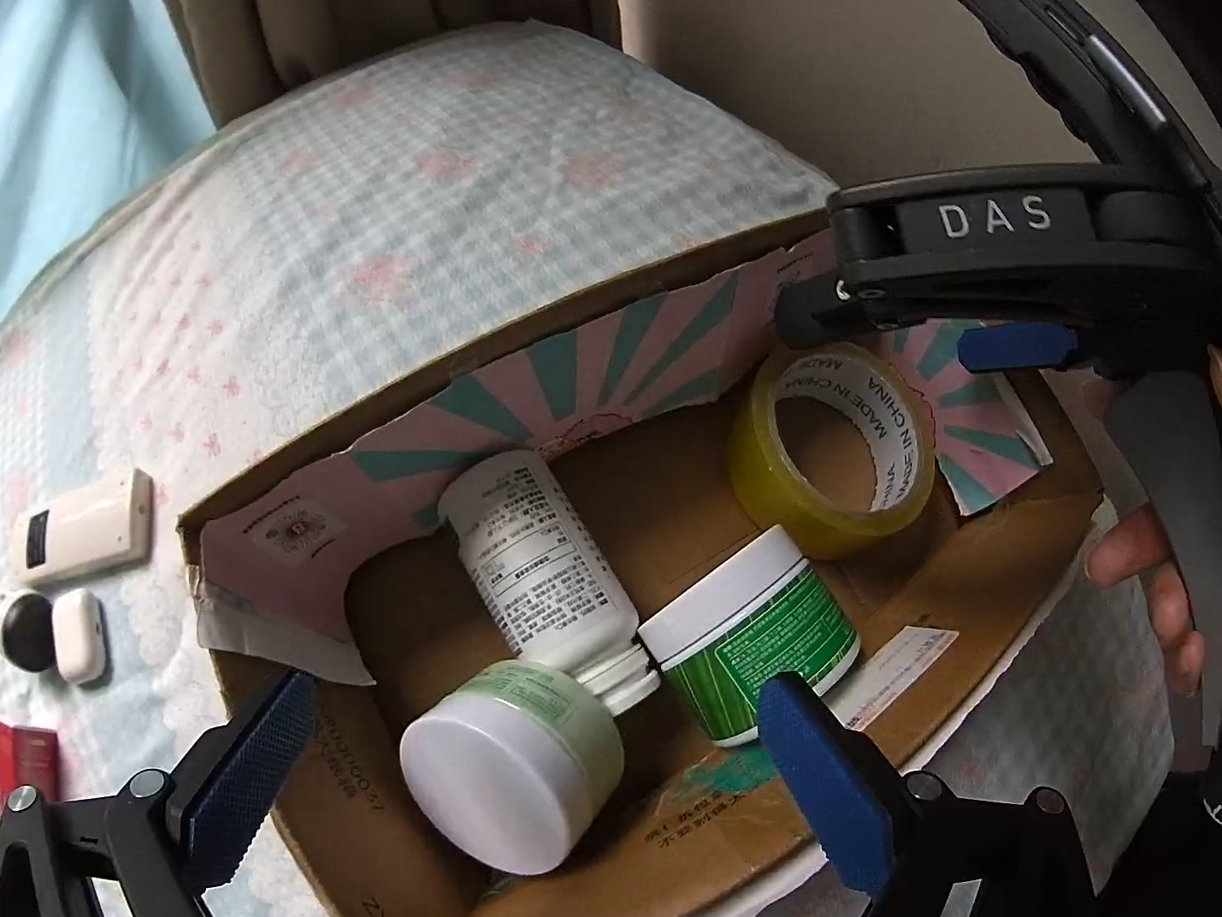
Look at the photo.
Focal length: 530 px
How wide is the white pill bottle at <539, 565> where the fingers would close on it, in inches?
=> My estimate is 2 inches.
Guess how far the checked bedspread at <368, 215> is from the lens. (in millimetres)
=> About 309 millimetres.
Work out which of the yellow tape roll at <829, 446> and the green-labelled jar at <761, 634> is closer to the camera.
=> The green-labelled jar is closest.
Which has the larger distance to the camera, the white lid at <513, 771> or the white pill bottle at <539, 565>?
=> the white pill bottle
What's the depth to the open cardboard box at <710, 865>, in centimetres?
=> Roughly 12 centimetres.
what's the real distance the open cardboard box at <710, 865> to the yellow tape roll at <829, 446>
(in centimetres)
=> Estimated: 20 centimetres.
